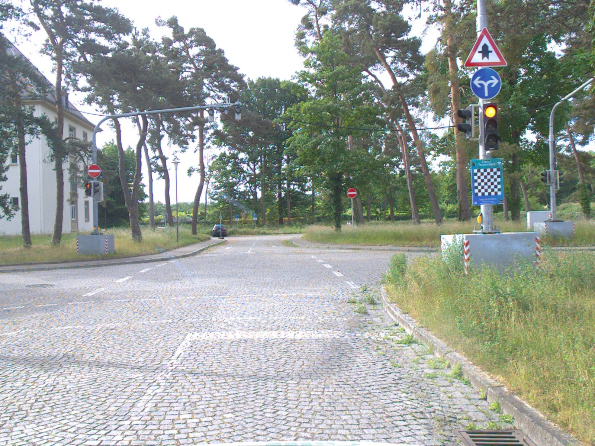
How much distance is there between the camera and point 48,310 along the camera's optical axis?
11.7m

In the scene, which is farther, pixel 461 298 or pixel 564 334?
pixel 461 298

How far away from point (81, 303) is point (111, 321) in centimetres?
264

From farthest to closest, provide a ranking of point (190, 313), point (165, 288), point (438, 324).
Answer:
point (165, 288)
point (190, 313)
point (438, 324)

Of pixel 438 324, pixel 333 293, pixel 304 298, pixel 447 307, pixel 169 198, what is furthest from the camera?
pixel 169 198

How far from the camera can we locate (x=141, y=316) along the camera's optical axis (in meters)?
10.1

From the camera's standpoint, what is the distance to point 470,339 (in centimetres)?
673

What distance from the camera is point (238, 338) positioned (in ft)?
26.0

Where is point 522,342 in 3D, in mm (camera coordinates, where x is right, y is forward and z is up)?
(2306, 6235, -1164)

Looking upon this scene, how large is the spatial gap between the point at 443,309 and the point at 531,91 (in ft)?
118

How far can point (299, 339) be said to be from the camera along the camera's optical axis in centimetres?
778

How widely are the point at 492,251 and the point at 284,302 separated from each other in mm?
3942

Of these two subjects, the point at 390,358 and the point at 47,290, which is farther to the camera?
the point at 47,290

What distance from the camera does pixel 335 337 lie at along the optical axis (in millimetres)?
8012

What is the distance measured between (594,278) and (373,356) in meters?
5.25

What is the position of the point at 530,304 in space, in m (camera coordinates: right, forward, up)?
(2.87, 7.51, -0.96)

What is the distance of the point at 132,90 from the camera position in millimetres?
31752

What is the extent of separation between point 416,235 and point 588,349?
27677 mm

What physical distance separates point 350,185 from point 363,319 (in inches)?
1285

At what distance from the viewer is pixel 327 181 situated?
1630 inches

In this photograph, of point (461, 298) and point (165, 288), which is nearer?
point (461, 298)

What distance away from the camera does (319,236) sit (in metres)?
44.7

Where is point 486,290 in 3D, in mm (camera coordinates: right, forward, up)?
(2456, 7890, -836)
